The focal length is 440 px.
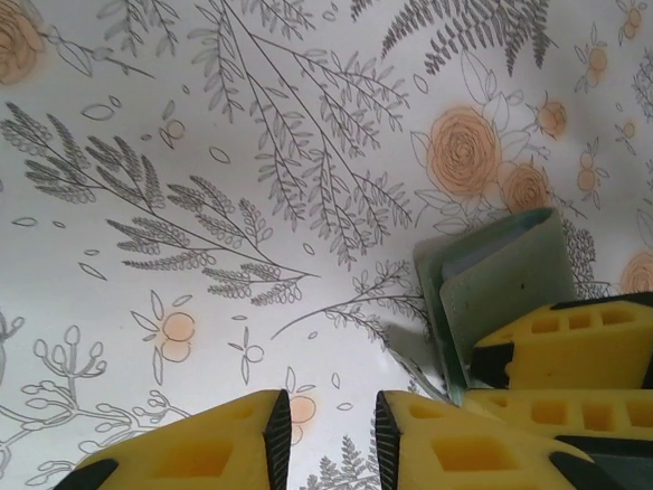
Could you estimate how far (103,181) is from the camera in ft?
0.457

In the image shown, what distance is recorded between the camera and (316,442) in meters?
0.174

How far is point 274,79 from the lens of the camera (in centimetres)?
15.9

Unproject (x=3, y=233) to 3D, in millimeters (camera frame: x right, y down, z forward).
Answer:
(-97, -4, 129)

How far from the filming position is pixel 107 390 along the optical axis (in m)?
0.143

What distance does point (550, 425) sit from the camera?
0.400 ft

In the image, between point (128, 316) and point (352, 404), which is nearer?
point (128, 316)

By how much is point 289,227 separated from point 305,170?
23 mm

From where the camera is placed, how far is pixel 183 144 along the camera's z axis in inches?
5.83

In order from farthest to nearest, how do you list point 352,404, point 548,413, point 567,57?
point 567,57, point 352,404, point 548,413

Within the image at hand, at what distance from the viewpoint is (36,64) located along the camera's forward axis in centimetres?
13.0

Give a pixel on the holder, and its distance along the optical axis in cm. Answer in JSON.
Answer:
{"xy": [499, 283], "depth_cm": 18.2}

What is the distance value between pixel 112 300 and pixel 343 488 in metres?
0.120

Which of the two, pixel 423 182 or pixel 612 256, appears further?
pixel 612 256

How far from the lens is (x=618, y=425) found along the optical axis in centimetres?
11.3

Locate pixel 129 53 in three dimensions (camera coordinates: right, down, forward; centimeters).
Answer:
(-6.4, -6.2, 14.0)

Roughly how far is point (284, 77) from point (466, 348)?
126mm

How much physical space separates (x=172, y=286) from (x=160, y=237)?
0.057 ft
